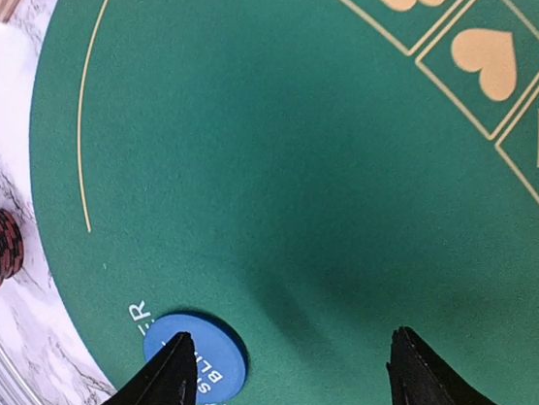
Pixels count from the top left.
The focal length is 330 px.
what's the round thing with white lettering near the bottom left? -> a blind button for poker
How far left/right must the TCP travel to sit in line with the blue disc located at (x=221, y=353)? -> left: 3.0 cm
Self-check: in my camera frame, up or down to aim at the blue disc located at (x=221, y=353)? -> down
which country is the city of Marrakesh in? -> Marrakesh is in Morocco.
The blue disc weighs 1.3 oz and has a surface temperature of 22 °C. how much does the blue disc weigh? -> The blue disc weighs 1.3 oz.
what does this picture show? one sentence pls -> It shows a gripper's view of a green card-game mat with gold markings and a blue lettered disc on it.
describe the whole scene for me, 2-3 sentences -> A green card-table mat with gold lines and heart symbols lies on a white marble-patterned surface. A blue disc with white lettering sits on the mat near the lower left, and part of a red and black stack shows at the left edge. Two dark gripper fingers poke in from the bottom.
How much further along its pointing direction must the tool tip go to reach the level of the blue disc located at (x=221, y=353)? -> 2.1 cm
